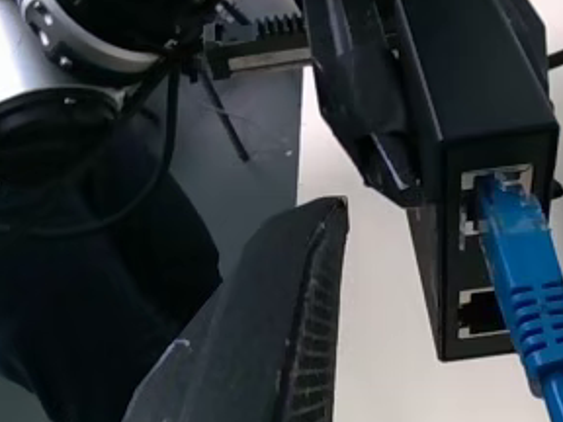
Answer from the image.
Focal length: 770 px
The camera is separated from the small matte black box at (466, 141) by 121 mm.
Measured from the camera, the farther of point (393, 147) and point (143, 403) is point (393, 147).
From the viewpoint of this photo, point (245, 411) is 64 mm away.
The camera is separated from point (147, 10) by 300 mm.
